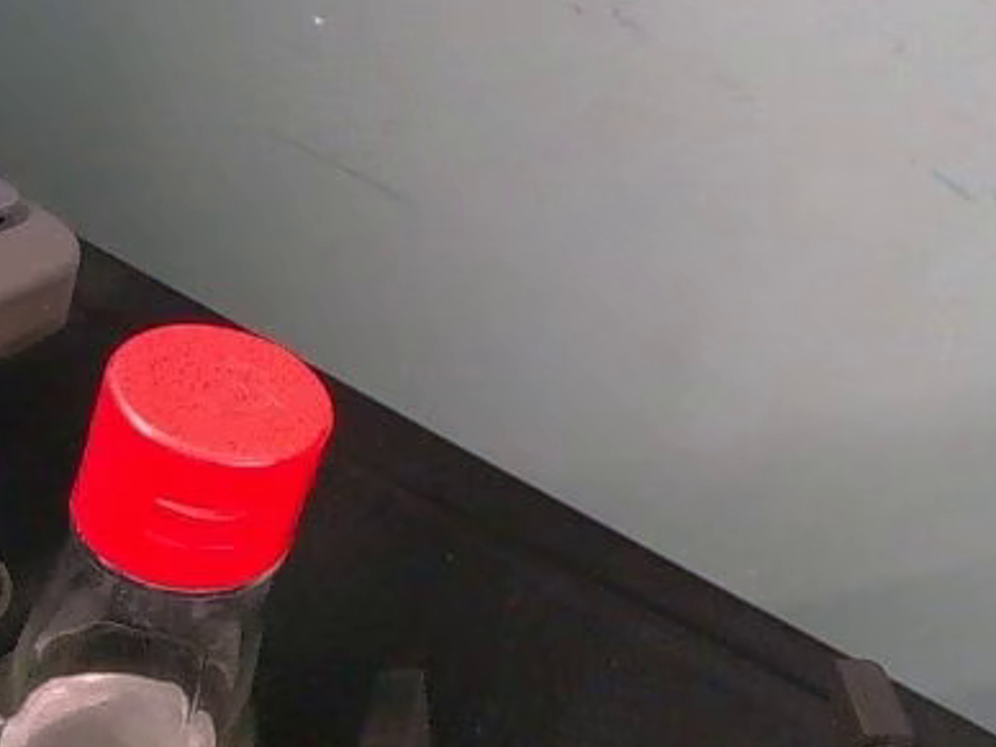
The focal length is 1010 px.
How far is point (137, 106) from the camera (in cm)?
74.1
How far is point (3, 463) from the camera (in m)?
0.326
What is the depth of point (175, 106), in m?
0.733
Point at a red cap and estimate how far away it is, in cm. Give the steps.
Pixel: (211, 424)
Opposite edges: (167, 586), (236, 331)
Apparent span = sqrt((236 - 167)^2 + (586 - 331)^2) = 264 px
True span ≈ 3.4 cm
Distance from the camera = focal length * true span / apparent span = 1010 * 3.4 / 264 = 13.0 cm
